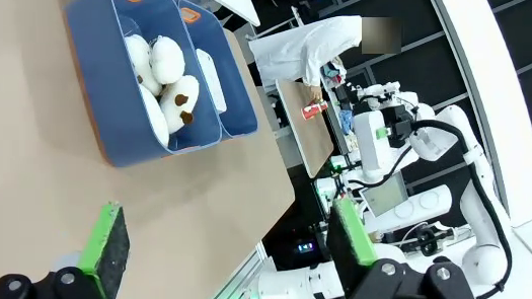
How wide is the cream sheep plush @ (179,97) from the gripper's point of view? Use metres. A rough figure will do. It's about 0.05 metres across.
